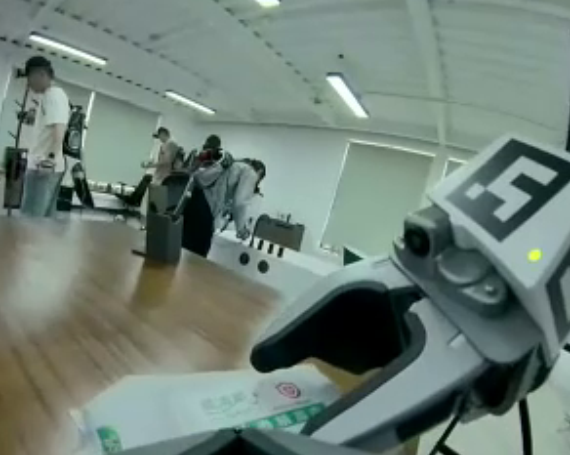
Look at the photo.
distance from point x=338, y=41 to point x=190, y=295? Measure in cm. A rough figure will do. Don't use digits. Three hundred forty-three centimetres
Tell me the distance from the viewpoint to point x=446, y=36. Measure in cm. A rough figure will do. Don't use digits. Two hundred forty-five centimetres
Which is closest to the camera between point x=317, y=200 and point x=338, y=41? Point x=338, y=41
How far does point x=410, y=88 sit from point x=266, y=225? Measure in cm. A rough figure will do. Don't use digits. Three hundred two centimetres
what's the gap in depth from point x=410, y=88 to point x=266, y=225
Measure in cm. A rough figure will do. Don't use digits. One hundred sixty-four centimetres
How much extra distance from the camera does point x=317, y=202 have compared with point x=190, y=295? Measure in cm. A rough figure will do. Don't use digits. Four hundred sixty centimetres
